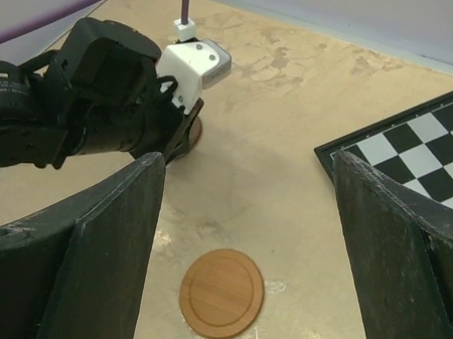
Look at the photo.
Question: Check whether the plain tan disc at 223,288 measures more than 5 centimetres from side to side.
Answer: yes

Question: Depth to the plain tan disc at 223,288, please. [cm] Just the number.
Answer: 42

